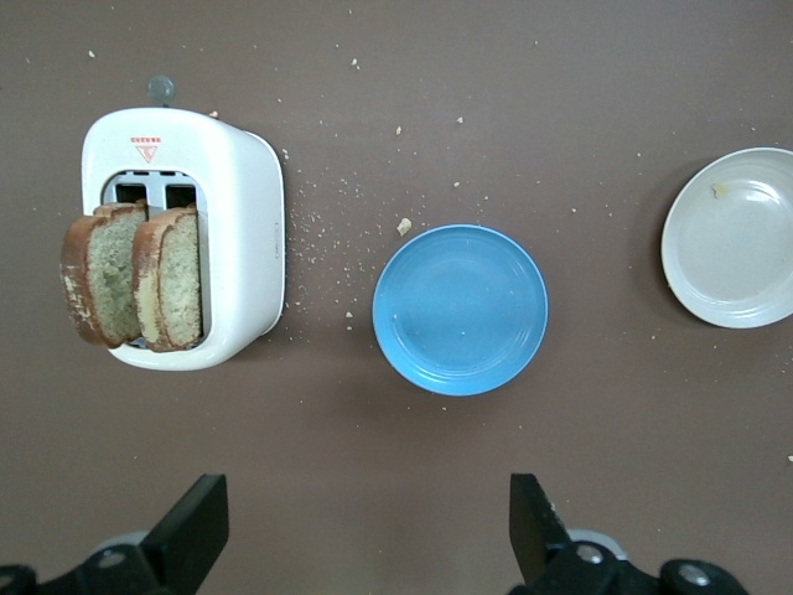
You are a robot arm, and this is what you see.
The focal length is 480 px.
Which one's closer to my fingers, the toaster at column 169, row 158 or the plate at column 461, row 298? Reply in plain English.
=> closer: the toaster
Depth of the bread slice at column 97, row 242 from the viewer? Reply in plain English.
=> 34.0 cm or so.
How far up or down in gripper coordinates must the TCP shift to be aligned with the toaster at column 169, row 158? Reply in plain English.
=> Move the gripper 15.8 cm up.
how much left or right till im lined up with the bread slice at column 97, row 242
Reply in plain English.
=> 20.7 cm left, more or less.
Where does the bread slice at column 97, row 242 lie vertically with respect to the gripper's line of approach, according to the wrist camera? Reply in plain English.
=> Jog 8.9 cm up.
